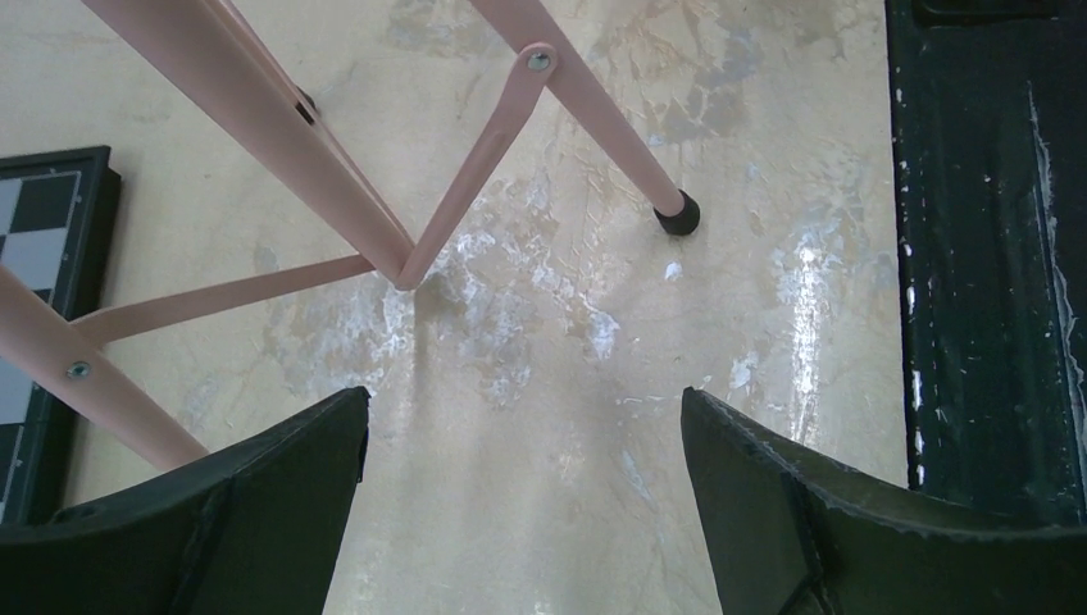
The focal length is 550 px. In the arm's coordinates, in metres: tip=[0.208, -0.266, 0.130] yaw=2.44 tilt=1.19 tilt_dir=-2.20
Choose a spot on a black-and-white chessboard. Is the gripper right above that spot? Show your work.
Black-and-white chessboard: at (37, 256)
Spot straight below the gripper: (571, 447)
Error right in the picture ≈ -0.288 m
Error up in the picture ≈ 0.099 m
Picture right, in the arm's axes = (cos(yaw), sin(yaw)) = (cos(2.44), sin(2.44)) = (-0.764, 0.645)
Picture up, in the arm's axes = (-sin(yaw), cos(yaw)) = (-0.645, -0.764)
Move = error right · picture right + error up · picture up = -0.288 · (-0.764, 0.645) + 0.099 · (-0.645, -0.764) = (0.156, -0.261) m
Goal = tip + move = (0.208, -0.266) + (0.156, -0.261) = (0.364, -0.527) m
Length of the move = √(0.156² + (-0.261)²) = 0.304 m
Lined up (within 0.02 m)? 0.304 ≥ 0.02, so no
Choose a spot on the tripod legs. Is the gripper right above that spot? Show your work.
Tripod legs: at (257, 115)
Spot straight below the gripper: (571, 447)
Error right in the picture ≈ -0.068 m
Error up in the picture ≈ 0.073 m
Picture right, in the arm's axes = (cos(yaw), sin(yaw)) = (cos(2.44), sin(2.44)) = (-0.764, 0.645)
Picture up, in the arm's axes = (-sin(yaw), cos(yaw)) = (-0.645, -0.764)
Move = error right · picture right + error up · picture up = -0.068 · (-0.764, 0.645) + 0.073 · (-0.645, -0.764) = (0.005, -0.100) m
Goal = tip + move = (0.208, -0.266) + (0.005, -0.100) = (0.213, -0.366) m
Length of the move = √(0.005² + (-0.100)²) = 0.100 m
Lined up (within 0.02 m)? 0.100 ≥ 0.02, so no
